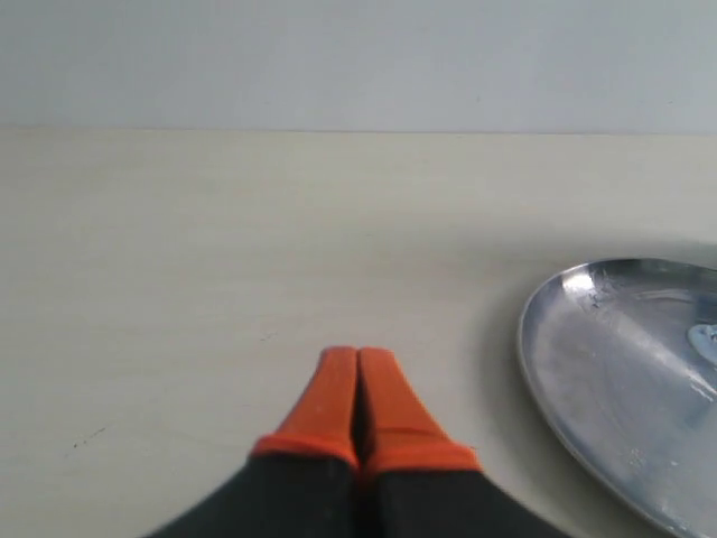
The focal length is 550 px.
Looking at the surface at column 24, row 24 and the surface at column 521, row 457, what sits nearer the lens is the surface at column 521, row 457.
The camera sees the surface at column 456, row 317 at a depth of 399mm.
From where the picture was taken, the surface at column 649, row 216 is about 535mm away.
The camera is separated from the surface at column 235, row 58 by 595mm.
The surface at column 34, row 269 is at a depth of 419mm.
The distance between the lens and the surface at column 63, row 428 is 307mm.
